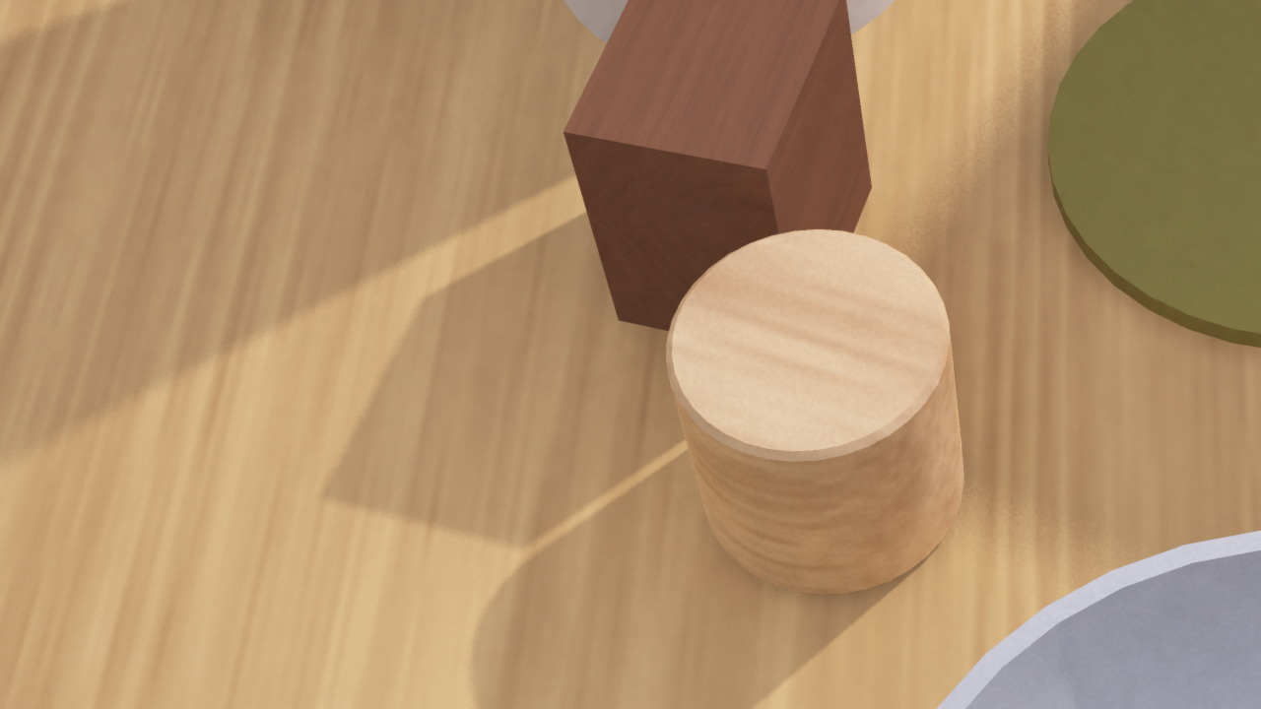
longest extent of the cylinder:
57 mm.
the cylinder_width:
41 mm.
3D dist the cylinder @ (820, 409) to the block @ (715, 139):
49 mm.
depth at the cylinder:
347 mm.
